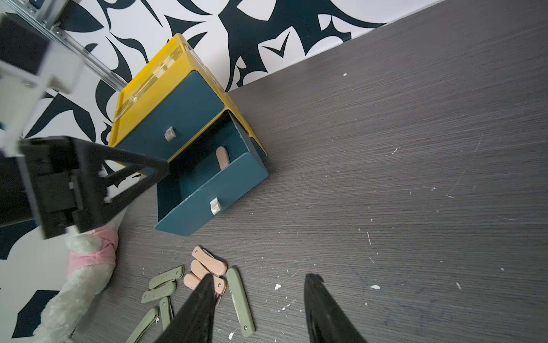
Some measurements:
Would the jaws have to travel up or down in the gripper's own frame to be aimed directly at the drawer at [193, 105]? up
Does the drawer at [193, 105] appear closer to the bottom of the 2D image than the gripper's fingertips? no
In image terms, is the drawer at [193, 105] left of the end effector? yes
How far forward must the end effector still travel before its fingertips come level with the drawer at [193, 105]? 23.7 centimetres
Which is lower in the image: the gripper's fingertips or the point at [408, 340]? the point at [408, 340]
